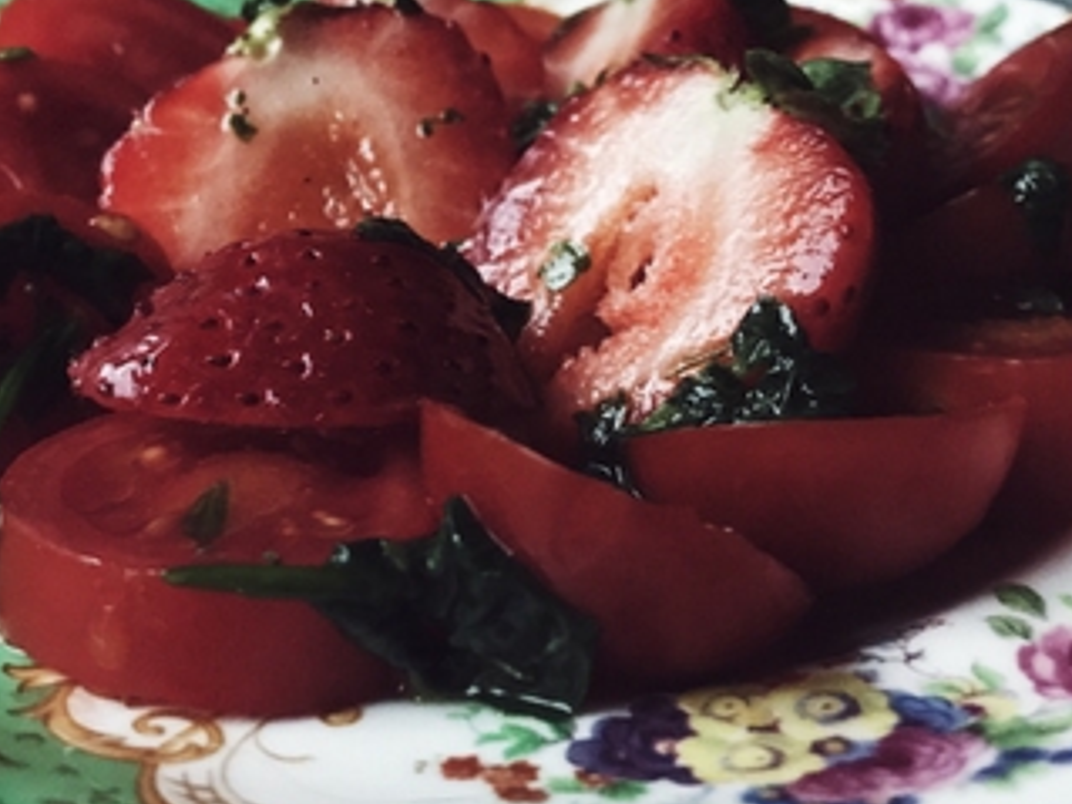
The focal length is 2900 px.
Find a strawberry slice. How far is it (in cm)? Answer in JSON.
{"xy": [314, 338], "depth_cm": 25.2}
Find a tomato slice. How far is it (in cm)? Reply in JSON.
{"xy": [139, 533], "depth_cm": 24.4}
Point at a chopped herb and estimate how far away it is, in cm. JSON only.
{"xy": [438, 613], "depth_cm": 23.9}
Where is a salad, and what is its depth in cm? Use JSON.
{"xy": [485, 331], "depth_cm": 26.2}
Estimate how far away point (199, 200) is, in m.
0.298
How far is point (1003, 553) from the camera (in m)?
0.260
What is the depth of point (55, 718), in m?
0.238
